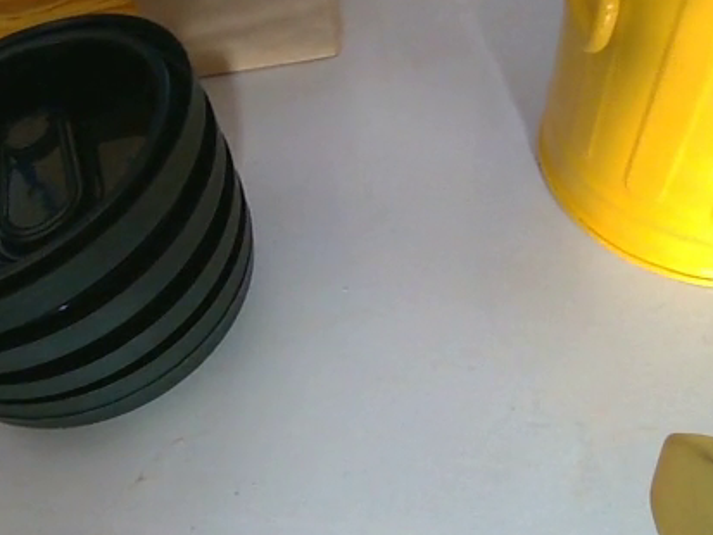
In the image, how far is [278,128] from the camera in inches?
8.77

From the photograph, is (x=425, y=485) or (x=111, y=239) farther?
(x=425, y=485)

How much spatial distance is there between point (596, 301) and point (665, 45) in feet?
0.226

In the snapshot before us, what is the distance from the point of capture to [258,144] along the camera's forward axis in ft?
0.722

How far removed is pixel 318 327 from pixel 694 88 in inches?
4.03

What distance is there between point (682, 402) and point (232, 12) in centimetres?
17.3

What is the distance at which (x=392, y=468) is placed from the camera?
158 millimetres

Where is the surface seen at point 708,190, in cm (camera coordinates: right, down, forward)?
(7.7, -1.7, 15.3)

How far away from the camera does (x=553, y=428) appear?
0.161m

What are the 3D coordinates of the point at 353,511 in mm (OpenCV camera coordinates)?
(-1, 54, 154)

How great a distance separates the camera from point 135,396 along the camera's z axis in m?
0.151

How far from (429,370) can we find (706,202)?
7.4 cm

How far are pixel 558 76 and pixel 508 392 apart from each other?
0.082 meters

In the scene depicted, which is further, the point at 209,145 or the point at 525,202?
the point at 525,202

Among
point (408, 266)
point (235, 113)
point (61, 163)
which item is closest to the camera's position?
point (61, 163)

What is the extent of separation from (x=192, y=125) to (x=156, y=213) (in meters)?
0.021

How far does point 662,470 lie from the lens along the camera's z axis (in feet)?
0.323

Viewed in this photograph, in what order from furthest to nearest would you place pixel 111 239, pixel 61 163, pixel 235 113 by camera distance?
1. pixel 235 113
2. pixel 61 163
3. pixel 111 239

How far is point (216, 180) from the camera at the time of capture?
14.6 cm

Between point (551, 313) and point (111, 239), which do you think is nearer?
point (111, 239)

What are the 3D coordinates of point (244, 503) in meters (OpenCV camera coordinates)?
(-0.026, 0.054, 0.157)

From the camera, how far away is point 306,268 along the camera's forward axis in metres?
0.191

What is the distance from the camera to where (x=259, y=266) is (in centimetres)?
19.3
